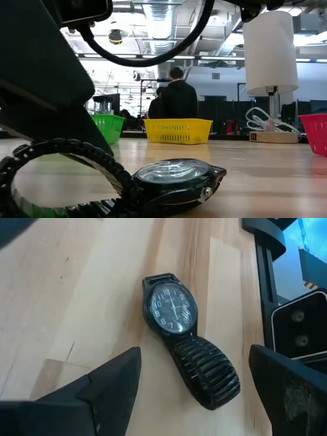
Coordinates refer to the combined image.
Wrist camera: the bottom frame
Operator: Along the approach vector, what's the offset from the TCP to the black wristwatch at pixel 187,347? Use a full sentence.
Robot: Only counting the approach direction, the black wristwatch at pixel 187,347 is forward of the fingertip plane by 0.013 m.
